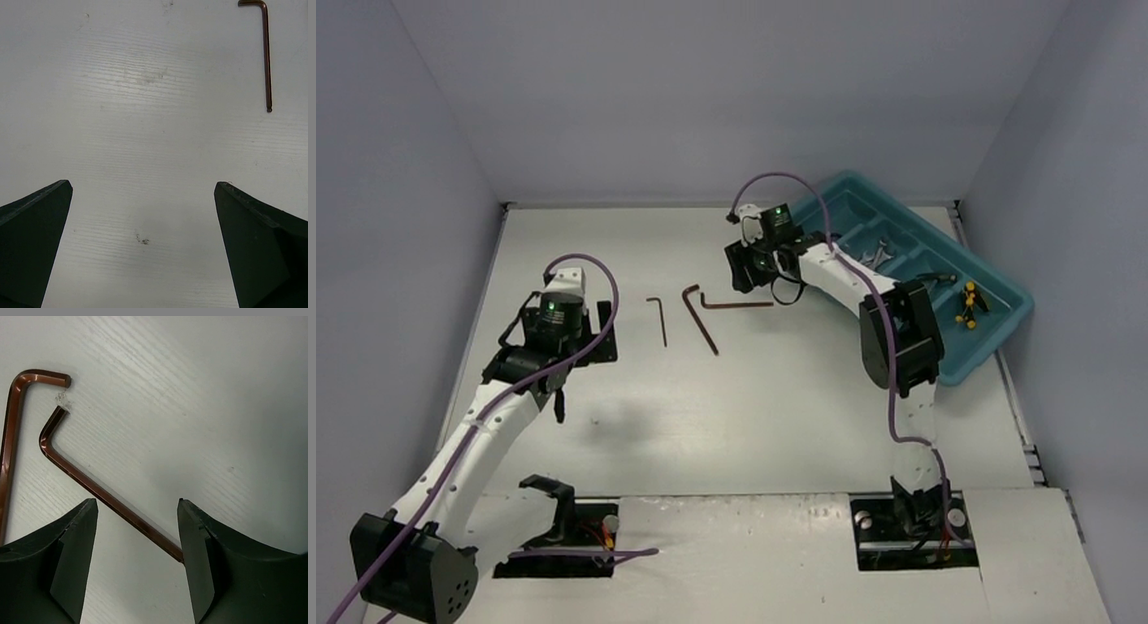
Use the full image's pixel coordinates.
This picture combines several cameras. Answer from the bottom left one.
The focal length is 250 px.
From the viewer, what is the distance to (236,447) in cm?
19.1

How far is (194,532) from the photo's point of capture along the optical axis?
4.05 inches

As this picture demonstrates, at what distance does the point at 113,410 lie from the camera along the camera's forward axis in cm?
19.4

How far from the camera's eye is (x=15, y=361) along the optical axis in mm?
194

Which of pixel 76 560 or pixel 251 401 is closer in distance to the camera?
pixel 76 560

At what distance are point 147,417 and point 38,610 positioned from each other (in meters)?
0.151

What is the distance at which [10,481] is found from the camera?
204mm

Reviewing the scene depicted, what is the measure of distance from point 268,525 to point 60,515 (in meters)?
0.165

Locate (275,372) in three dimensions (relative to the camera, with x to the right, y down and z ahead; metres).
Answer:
(0.086, -0.069, 0.184)

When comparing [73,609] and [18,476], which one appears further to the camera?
[18,476]

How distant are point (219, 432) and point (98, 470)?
9.7 centimetres

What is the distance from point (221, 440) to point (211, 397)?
3.2 cm

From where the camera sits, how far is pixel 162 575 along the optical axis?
8.14 inches

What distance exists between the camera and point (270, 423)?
18.8cm

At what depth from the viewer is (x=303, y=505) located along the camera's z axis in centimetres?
19.3

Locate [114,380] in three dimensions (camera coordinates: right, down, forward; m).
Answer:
(-0.030, -0.068, 0.191)

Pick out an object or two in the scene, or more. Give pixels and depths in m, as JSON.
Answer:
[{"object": "crosswise key", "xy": [106, 495], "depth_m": 0.201}, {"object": "thicker key", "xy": [9, 450], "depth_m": 0.198}]
